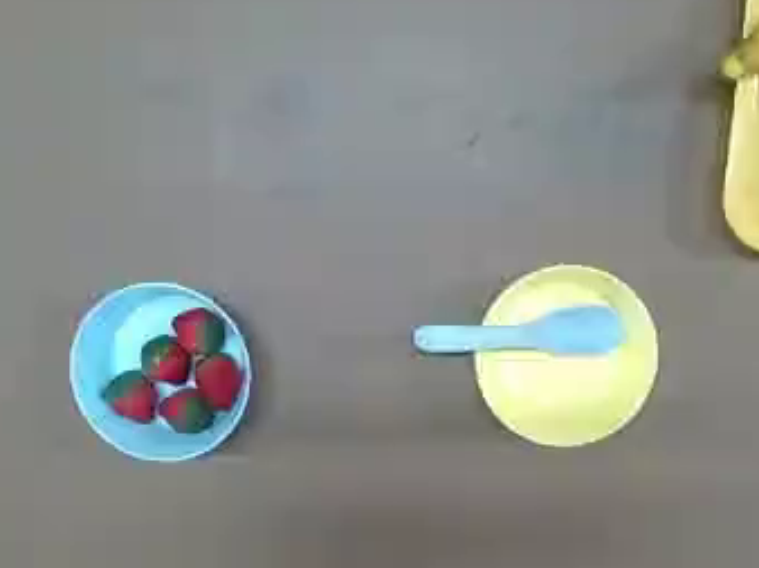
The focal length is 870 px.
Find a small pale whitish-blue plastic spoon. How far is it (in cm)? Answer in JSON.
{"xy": [584, 328], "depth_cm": 58.9}
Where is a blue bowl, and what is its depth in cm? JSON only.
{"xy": [111, 337], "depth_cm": 59.1}
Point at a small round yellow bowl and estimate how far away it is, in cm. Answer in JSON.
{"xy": [555, 400], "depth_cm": 60.9}
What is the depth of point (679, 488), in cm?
62.5
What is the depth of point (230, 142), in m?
0.59
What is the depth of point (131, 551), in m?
0.64
